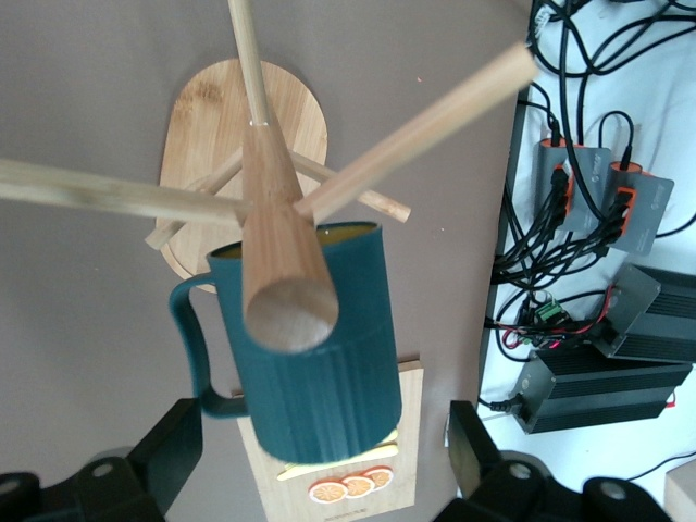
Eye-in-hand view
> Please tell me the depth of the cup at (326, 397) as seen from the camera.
0.172 m, roughly.
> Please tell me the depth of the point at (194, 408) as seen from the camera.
0.146 m, roughly.
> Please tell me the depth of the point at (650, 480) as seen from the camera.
0.942 m, roughly.
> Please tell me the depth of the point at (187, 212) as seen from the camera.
0.118 m, roughly.
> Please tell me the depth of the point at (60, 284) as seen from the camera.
0.386 m, roughly.
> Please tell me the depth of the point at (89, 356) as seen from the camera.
0.433 m, roughly.
